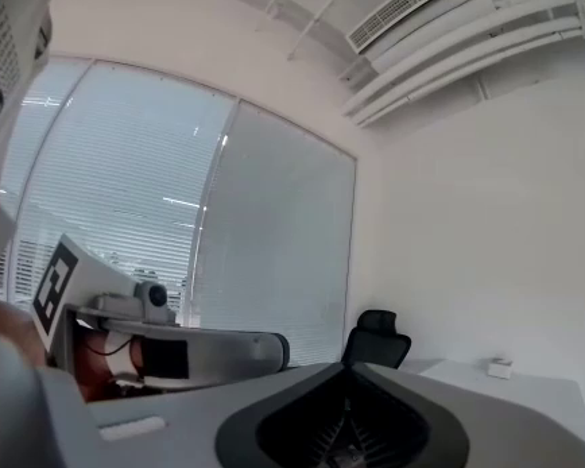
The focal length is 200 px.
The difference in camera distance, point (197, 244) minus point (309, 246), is -0.29 m.
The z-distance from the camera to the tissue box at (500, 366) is 0.57 m.
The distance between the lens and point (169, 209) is 1.16 m.
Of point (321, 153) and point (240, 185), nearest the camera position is point (240, 185).
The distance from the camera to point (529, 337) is 0.53 m.
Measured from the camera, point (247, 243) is 1.31 m away.
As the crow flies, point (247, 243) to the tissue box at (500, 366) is 1.67 m.
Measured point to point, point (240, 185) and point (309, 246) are 0.62 m apart.
